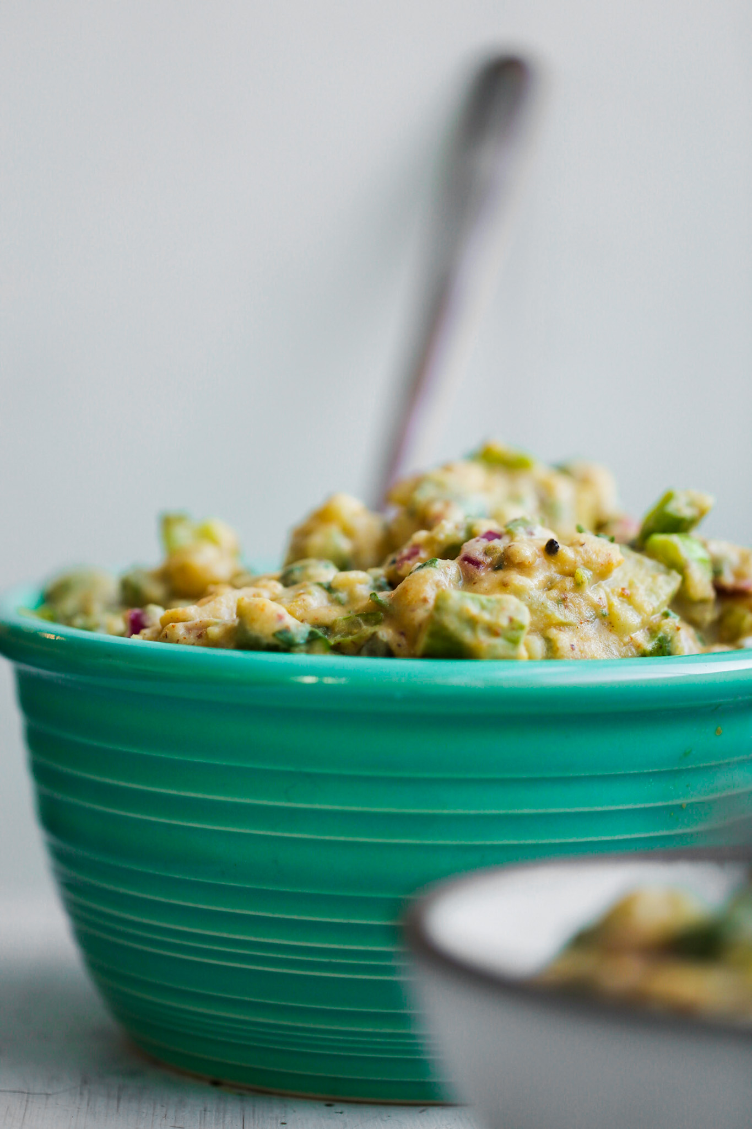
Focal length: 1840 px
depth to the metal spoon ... 45.2 centimetres
